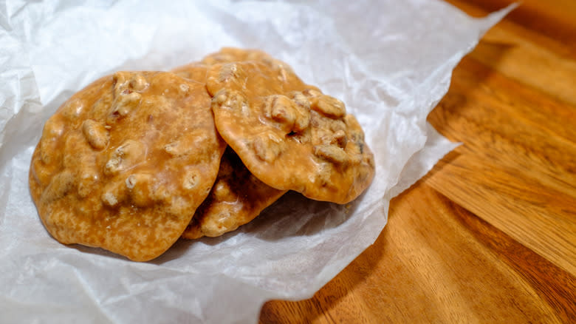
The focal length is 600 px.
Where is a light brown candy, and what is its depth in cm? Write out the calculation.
Pixel: (126, 163)
Endpoints: (51, 233), (206, 91)
Size in pixels = √((206 - 51)² + (233 - 91)²) = 210 px
Physical size ≈ 7.7 cm
Depth = focal length × physical size / size in pixels = 600 × 7.7 / 210 = 22.0 cm
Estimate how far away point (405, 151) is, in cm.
26.6
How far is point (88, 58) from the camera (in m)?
0.281
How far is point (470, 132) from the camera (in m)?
0.296
